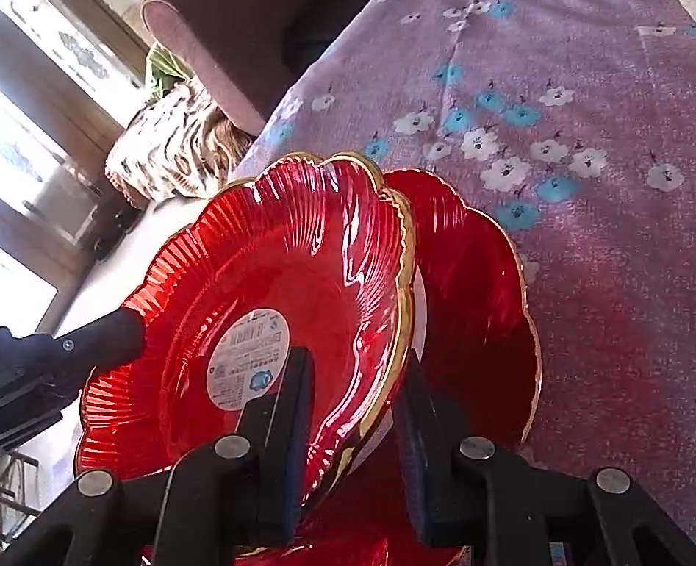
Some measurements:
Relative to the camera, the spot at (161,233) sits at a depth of 2.252m.
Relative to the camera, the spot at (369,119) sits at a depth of 0.304m.
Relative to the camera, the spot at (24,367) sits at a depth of 0.133m.
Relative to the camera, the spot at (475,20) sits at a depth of 0.308m.
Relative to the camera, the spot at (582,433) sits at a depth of 0.139m.
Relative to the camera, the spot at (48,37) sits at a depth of 2.187m.
